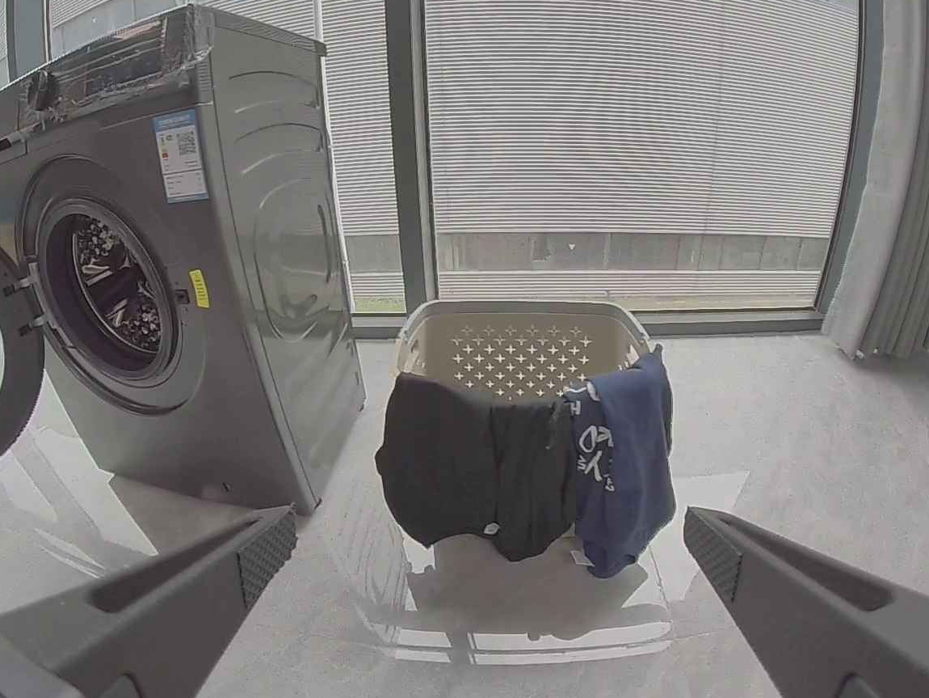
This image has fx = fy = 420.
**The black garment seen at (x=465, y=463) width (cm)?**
about 26.8 centimeters

